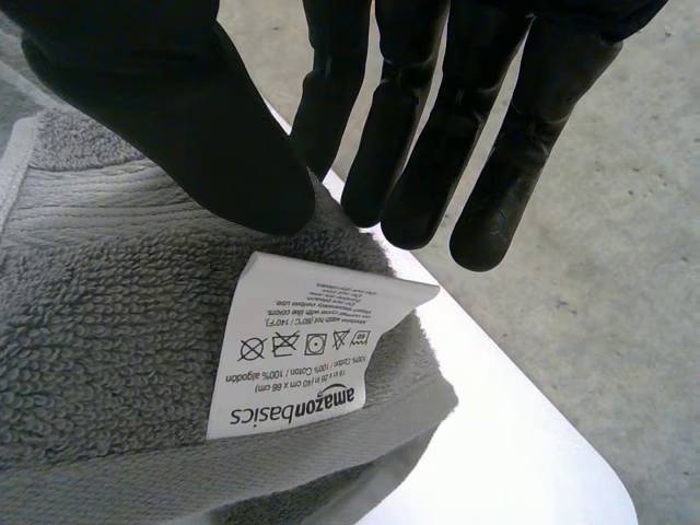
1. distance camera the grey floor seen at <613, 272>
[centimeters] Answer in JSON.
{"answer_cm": 54.9}
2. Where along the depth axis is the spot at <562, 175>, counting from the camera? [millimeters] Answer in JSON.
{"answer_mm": 558}
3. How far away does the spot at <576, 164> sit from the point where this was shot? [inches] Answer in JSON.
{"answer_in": 21.6}
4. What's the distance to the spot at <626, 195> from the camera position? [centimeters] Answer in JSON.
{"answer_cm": 52.9}
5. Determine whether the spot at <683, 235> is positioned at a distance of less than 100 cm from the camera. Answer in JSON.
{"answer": true}
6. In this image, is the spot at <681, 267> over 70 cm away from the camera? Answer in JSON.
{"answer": false}
